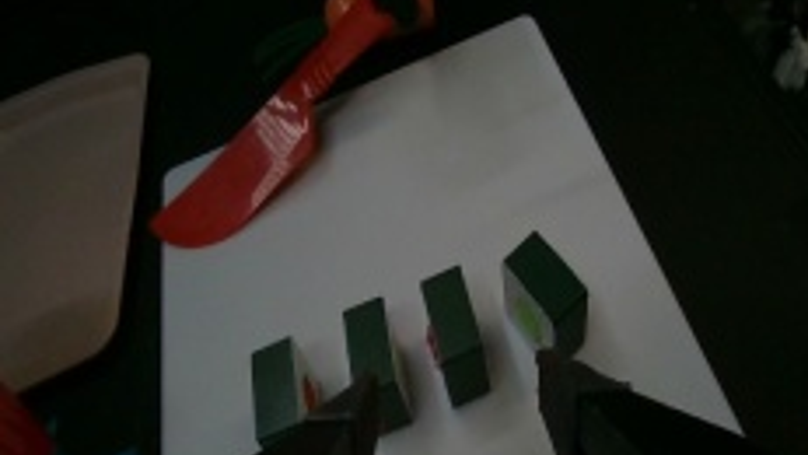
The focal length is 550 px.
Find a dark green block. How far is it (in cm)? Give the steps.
Location: (456, 341)
Endpoints: (430, 342), (478, 330)
Size in pixels = √((478 − 430)² + (342 − 330)²) = 49 px
Actual size ≈ 2.2 cm
Distance = focal length × actual size / size in pixels = 550 × 2.2 / 49 = 24.7 cm
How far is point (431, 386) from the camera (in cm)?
28.2
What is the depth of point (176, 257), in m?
0.345
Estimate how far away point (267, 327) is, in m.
0.313
